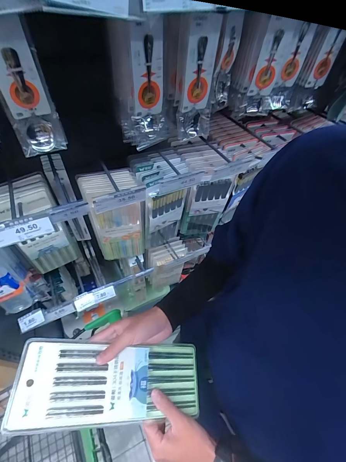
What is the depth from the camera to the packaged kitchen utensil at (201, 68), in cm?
44.5
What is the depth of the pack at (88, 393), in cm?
36.9
